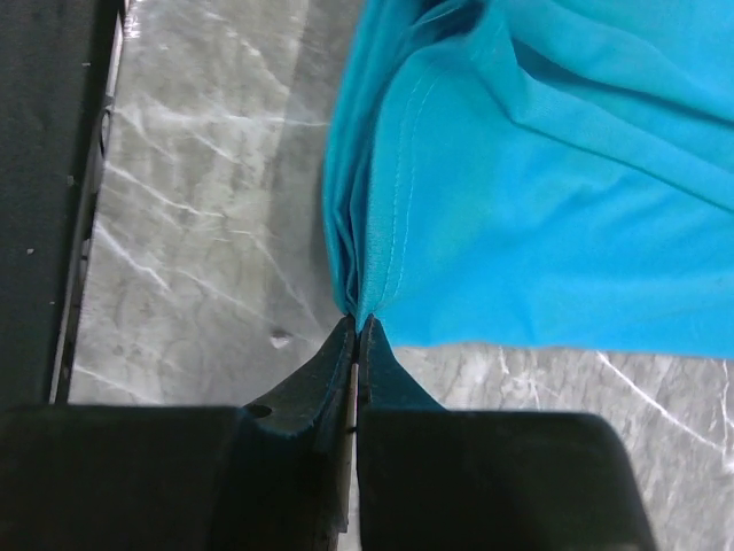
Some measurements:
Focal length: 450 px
> Could you check which is nearer to the camera, the spot at pixel x=583, y=23 or the spot at pixel x=93, y=106?
the spot at pixel x=93, y=106
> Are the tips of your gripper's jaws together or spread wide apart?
Together
> how far away is the teal t-shirt at x=551, y=172 from the camera in this shot
202 millimeters
> From the camera's point of view, which is nearer: the spot at pixel x=455, y=254 or the spot at pixel x=99, y=57?
the spot at pixel x=99, y=57
> What is the distance between the camera and the spot at pixel x=423, y=226?
190 millimeters
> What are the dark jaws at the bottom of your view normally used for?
Gripping and holding objects
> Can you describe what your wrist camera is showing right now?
The tips of my dark gripper are at the edge of a bright blue piece of fabric. The fabric lies on a grey, marble-patterned surface with pale veins. A dark object with a straight edge runs along the left side of the view.
